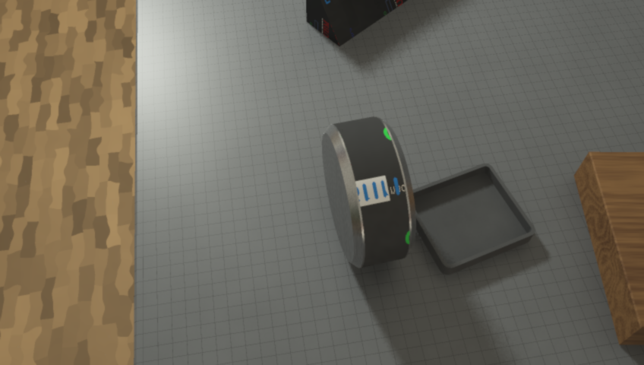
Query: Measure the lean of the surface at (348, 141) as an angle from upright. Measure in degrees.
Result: 79
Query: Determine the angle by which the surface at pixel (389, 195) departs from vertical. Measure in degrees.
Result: 54
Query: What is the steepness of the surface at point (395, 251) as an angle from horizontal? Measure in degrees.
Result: 87
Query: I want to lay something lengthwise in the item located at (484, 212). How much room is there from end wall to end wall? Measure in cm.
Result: 6
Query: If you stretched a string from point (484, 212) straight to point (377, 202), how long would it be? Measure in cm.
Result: 11
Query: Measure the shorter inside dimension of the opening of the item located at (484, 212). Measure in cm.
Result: 5
